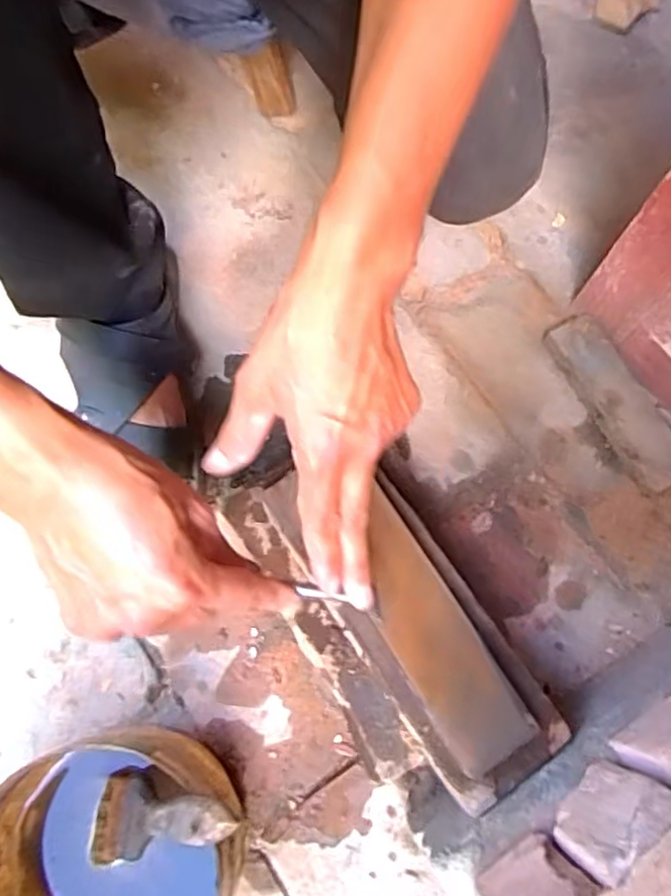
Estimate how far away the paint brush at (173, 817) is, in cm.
39.5
